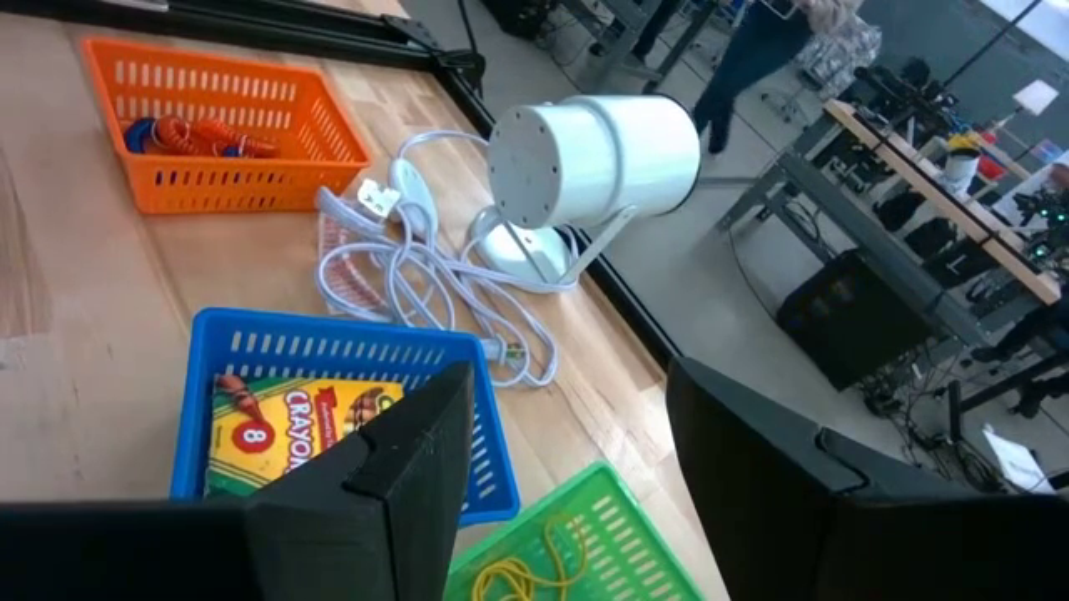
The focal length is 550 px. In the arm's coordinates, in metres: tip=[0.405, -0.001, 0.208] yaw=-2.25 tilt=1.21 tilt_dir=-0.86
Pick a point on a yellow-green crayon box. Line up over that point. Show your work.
Yellow-green crayon box: pixel (288, 438)
Where the gripper would land: below the picture
Gap right in the picture ≈ -0.055 m
Gap up in the picture ≈ 0.076 m
Picture right, in the arm's axes = (cos(yaw), sin(yaw)) = (cos(-2.25), sin(-2.25)) = (-0.628, -0.778)
Picture up, in the arm's axes = (-sin(yaw), cos(yaw)) = (0.778, -0.628)
Move = gap right × picture right + gap up × picture up = -0.055 × (-0.628, -0.778) + 0.076 × (0.778, -0.628) = (0.094, -0.005) m
Goal = tip + move = (0.405, -0.001) + (0.094, -0.005) = (0.499, -0.006) m
Length of the move = √(0.094² + (-0.005)²) = 0.094 m
Lined up before the move (within 0.02 m)? 0.094 ≥ 0.02, so no
